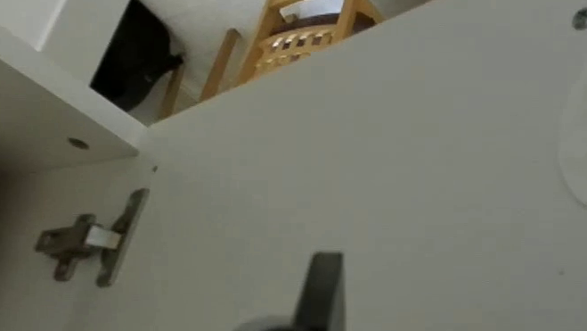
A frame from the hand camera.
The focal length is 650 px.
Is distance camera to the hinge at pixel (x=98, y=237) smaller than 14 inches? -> No
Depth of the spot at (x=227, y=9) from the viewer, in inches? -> About 105.2 inches
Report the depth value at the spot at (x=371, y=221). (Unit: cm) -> About 28.2 centimeters
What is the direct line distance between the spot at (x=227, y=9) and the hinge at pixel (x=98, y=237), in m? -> About 2.327 meters
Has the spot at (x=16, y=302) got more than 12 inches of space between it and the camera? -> Yes
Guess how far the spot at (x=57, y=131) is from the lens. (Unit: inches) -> About 19.5 inches
